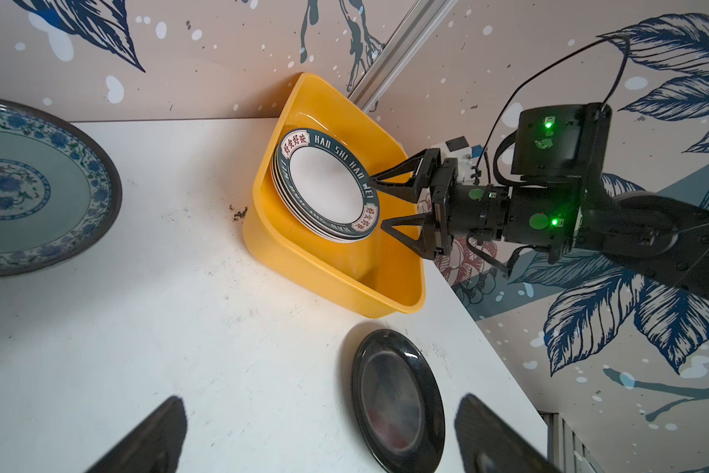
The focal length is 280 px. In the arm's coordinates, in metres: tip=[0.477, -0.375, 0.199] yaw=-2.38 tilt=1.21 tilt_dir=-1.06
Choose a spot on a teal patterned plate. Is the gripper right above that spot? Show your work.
Teal patterned plate: at (20, 190)
Where the gripper would land: (184, 453)
Gap right in the picture ≈ -0.171 m
Gap up in the picture ≈ 0.156 m
Picture right, in the arm's axes = (cos(yaw), sin(yaw)) = (cos(-2.38), sin(-2.38)) = (-0.724, -0.690)
Picture up, in the arm's axes = (-sin(yaw), cos(yaw)) = (0.690, -0.724)
Move = gap right · picture right + gap up · picture up = -0.171 · (-0.724, -0.690) + 0.156 · (0.690, -0.724) = (0.231, 0.005) m
New position = tip + move = (0.477, -0.375) + (0.231, 0.005) = (0.708, -0.370) m
Length of the move = √(0.231² + 0.005²) = 0.231 m
Lined up (within 0.02 m)? 0.231 ≥ 0.02, so no
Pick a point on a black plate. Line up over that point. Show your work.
Black plate: at (395, 391)
Where the gripper would land: (184, 453)
Gap right in the picture ≈ 0.228 m
Gap up in the picture ≈ 0.066 m
Picture right, in the arm's axes = (cos(yaw), sin(yaw)) = (cos(-2.38), sin(-2.38)) = (-0.724, -0.690)
Picture up, in the arm's axes = (-sin(yaw), cos(yaw)) = (0.690, -0.724)
Move = gap right · picture right + gap up · picture up = 0.228 · (-0.724, -0.690) + 0.066 · (0.690, -0.724) = (-0.120, -0.205) m
New position = tip + move = (0.477, -0.375) + (-0.120, -0.205) = (0.357, -0.580) m
Length of the move = √((-0.120)² + (-0.205)²) = 0.238 m
Lined up before the move (within 0.02 m)? 0.238 ≥ 0.02, so no
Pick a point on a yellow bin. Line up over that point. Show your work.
Yellow bin: at (367, 274)
Where the gripper would land: (184, 453)
Gap right in the picture ≈ 0.201 m
Gap up in the picture ≈ 0.213 m
Picture right, in the arm's axes = (cos(yaw), sin(yaw)) = (cos(-2.38), sin(-2.38)) = (-0.724, -0.690)
Picture up, in the arm's axes = (-sin(yaw), cos(yaw)) = (0.690, -0.724)
Move = gap right · picture right + gap up · picture up = 0.201 · (-0.724, -0.690) + 0.213 · (0.690, -0.724) = (0.001, -0.293) m
New position = tip + move = (0.477, -0.375) + (0.001, -0.293) = (0.478, -0.668) m
Length of the move = √(0.001² + (-0.293)²) = 0.293 m
Lined up before the move (within 0.02 m)? 0.293 ≥ 0.02, so no
